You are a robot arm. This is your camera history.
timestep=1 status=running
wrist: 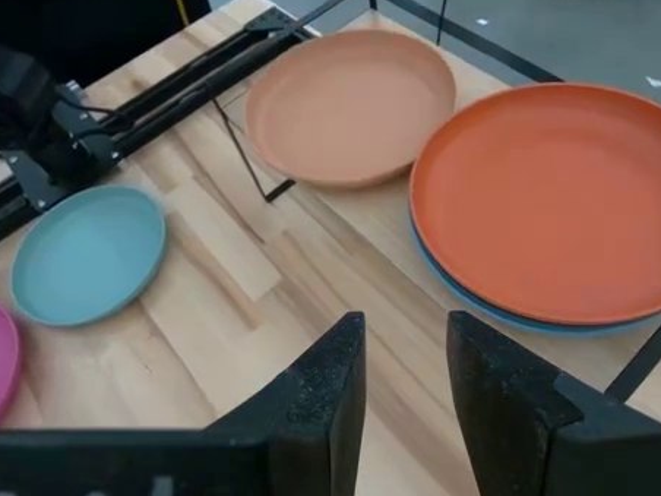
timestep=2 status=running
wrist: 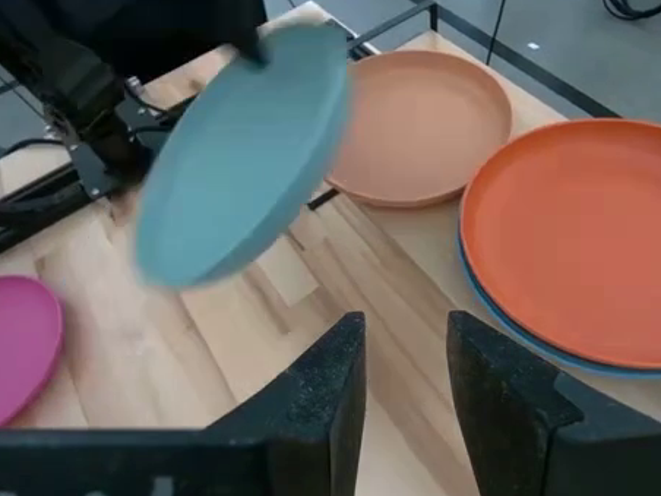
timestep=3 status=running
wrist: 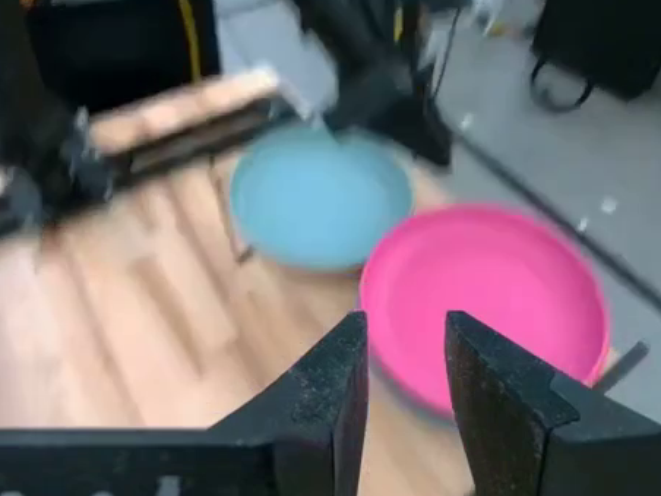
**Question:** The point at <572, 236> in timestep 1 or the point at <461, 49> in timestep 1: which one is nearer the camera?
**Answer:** Should be the point at <572, 236> in timestep 1.

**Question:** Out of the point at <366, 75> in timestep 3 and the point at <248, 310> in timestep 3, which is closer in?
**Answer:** I'd say the point at <366, 75> in timestep 3.

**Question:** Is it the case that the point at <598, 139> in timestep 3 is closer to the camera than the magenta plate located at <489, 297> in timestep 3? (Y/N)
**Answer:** N

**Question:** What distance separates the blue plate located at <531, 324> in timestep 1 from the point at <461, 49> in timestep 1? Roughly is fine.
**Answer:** About 204 cm.

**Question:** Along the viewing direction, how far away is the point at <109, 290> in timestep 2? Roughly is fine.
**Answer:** Its depth is about 58 cm.

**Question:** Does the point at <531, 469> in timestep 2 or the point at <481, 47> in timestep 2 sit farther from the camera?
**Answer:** The farther one is the point at <481, 47> in timestep 2.

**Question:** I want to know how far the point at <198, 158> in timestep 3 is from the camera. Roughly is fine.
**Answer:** It's about 78 cm away.

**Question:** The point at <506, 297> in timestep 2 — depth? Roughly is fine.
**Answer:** Maybe 30 cm.

